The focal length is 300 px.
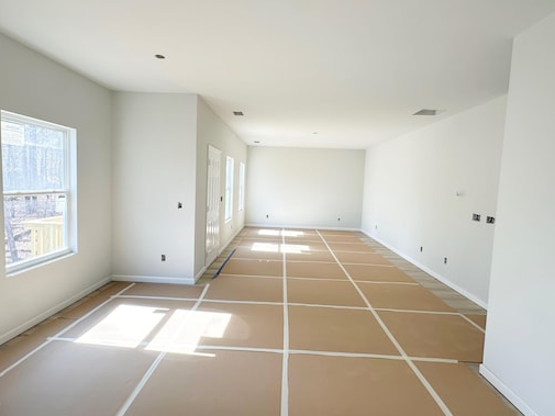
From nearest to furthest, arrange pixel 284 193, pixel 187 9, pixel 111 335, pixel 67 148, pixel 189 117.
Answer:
pixel 187 9, pixel 111 335, pixel 67 148, pixel 189 117, pixel 284 193

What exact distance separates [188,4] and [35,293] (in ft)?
10.3

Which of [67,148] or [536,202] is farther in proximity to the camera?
[67,148]

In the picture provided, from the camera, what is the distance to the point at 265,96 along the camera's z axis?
13.8ft

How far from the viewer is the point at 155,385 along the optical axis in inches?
91.0

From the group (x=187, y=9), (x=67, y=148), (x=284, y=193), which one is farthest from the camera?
(x=284, y=193)

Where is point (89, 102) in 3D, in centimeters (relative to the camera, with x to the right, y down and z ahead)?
(-239, -134, 381)

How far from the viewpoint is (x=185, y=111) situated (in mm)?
4264

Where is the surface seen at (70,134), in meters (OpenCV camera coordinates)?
(-2.47, -0.88, 3.59)

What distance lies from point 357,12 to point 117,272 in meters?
4.49

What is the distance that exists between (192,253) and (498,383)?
145 inches

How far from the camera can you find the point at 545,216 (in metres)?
2.05

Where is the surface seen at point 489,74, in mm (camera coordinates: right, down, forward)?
(2182, -1384, 3129)

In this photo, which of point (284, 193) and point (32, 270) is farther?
point (284, 193)

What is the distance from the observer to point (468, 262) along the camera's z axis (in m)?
4.46

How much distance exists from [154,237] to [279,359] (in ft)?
8.74

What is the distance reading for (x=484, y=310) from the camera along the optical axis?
408cm

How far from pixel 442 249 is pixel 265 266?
3.09 meters

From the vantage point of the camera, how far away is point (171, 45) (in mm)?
2686

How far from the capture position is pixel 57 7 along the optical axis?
2.12m

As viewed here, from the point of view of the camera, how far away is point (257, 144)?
32.4 feet

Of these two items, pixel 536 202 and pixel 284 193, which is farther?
pixel 284 193

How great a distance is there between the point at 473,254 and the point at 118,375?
452 centimetres
